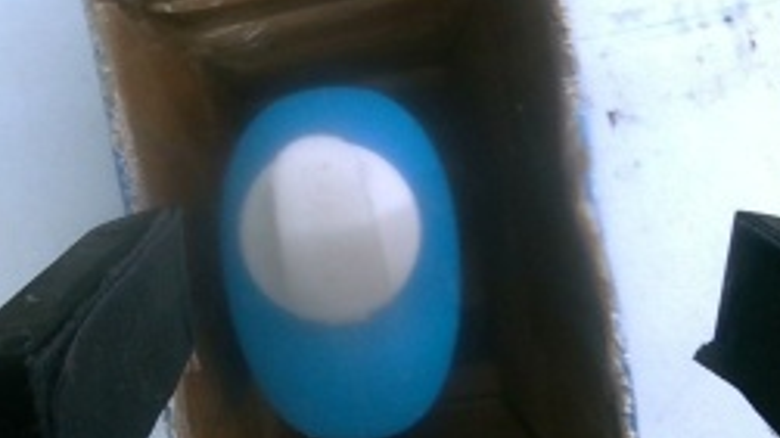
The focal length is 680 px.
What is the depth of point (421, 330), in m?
0.15
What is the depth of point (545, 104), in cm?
16.2
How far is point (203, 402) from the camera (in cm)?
16.1
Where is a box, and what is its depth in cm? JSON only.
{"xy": [551, 209], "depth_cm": 17.1}
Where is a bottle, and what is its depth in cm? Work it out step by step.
Location: (340, 274)
Edge pixels: (225, 264), (458, 264)
Size in the image = 458 - 225 = 233 px
True size: about 5.1 cm
Distance = focal length * true size / size in the image = 680 * 5.1 / 233 = 14.9 cm
